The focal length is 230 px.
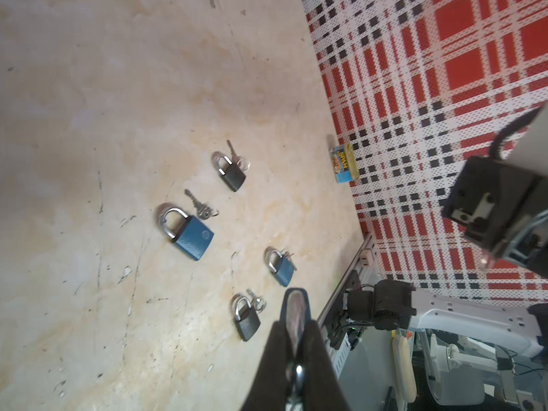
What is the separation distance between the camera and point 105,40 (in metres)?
0.250

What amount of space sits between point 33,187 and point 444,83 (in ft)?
2.524

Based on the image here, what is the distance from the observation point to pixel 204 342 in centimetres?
27.8

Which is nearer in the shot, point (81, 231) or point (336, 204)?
point (81, 231)

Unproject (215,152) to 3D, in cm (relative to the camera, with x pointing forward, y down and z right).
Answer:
(33.2, -6.9, -8.0)

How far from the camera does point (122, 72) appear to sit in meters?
0.257

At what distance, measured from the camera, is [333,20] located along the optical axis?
66.3 centimetres

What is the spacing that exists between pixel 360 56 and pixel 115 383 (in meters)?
0.798

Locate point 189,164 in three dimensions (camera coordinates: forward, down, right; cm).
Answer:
(30.0, -4.8, -10.4)

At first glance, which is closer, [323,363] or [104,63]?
[323,363]

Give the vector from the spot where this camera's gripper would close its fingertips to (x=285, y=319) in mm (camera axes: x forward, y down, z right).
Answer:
(-5, -9, -3)

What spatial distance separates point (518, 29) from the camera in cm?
45.2

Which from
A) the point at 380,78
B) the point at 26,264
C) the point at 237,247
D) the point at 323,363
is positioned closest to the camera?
the point at 323,363

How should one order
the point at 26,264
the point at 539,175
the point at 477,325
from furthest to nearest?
the point at 477,325
the point at 26,264
the point at 539,175

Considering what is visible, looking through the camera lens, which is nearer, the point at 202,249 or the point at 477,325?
the point at 202,249

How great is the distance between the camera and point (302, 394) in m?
0.068

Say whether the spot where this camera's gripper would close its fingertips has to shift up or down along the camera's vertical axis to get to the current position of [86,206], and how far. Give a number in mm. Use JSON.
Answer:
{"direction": "up", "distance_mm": 50}

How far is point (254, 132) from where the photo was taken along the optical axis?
1.318 feet

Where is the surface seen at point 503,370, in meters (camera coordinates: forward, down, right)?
(0.626, 0.455, 0.679)

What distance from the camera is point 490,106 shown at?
20.13 inches

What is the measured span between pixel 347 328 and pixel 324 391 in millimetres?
516

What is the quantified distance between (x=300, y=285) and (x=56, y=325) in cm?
32.9

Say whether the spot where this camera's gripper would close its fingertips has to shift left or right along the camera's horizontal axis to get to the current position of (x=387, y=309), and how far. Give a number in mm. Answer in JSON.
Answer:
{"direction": "right", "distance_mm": 211}

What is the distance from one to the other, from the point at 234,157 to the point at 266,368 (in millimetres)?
313

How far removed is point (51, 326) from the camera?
0.192m

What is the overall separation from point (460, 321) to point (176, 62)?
59.3 centimetres

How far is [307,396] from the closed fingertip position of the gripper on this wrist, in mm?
34
